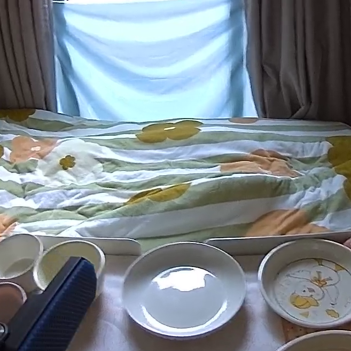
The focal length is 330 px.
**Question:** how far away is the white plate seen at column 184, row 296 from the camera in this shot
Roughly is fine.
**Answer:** 0.5 m

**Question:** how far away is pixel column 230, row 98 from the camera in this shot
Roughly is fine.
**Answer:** 1.6 m

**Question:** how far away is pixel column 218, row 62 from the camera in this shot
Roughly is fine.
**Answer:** 1.6 m

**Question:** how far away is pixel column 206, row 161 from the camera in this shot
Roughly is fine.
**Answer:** 1.1 m

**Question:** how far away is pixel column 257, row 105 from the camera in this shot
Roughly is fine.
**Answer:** 1.5 m

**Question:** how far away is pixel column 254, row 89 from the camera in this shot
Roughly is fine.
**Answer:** 1.5 m

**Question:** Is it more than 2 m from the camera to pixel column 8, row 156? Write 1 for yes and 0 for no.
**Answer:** 0

